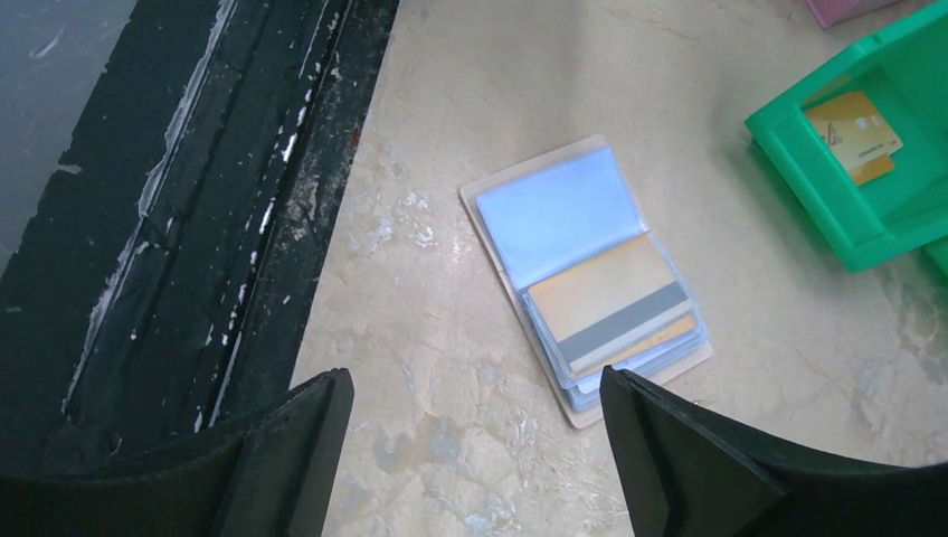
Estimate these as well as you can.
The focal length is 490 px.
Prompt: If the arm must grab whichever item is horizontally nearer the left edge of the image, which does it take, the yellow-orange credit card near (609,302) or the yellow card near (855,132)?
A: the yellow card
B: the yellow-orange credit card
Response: B

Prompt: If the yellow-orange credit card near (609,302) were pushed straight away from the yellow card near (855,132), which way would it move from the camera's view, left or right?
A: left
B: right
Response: A

